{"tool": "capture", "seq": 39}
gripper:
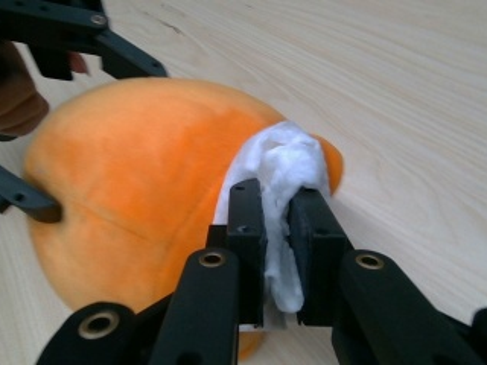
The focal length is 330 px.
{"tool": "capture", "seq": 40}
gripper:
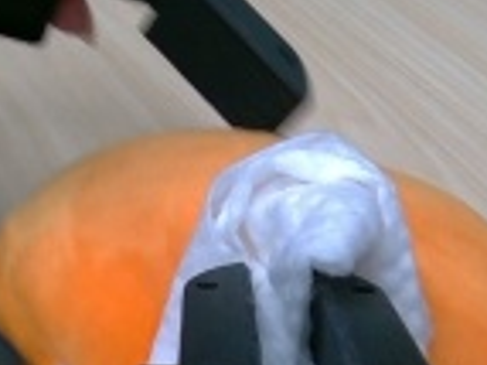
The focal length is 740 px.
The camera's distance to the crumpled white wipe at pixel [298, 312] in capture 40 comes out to 10 centimeters.
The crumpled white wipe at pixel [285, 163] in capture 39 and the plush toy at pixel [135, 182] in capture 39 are 6 centimeters apart.
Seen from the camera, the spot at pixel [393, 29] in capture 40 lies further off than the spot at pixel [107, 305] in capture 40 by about 24 centimeters.
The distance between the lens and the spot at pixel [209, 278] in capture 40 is 9 centimeters.
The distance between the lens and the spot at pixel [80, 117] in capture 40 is 31 centimeters.
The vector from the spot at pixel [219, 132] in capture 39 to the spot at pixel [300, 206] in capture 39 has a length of 4 centimeters.
